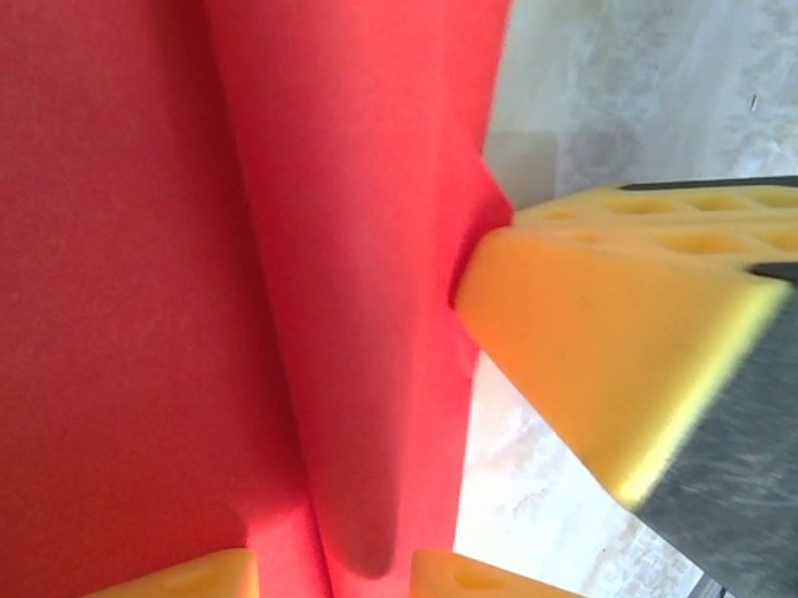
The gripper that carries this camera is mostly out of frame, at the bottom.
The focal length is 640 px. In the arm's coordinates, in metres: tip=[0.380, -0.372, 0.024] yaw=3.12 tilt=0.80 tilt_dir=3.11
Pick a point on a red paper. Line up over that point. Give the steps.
Red paper: pixel (155, 207)
Spot straight below the gripper: (295, 549)
Error right in the image ≈ -0.015 m
Error up in the image ≈ 0.056 m
Image right, in the arm's axes = (cos(yaw), sin(yaw)) = (cos(3.12), sin(3.12)) = (-1.000, 0.022)
Image up, in the arm's axes = (-sin(yaw), cos(yaw)) = (-0.022, -1.000)
Move = error right × image right + error up × image up = -0.015 × (-1.000, 0.022) + 0.056 × (-0.022, -1.000) = (0.014, -0.056) m
Target = tip + move = (0.380, -0.372) + (0.014, -0.056) = (0.394, -0.428) m
Distance to move = √(0.014² + (-0.056)²) = 0.058 m
Already lined up (within 0.02 m)? 0.058 ≥ 0.02, so no
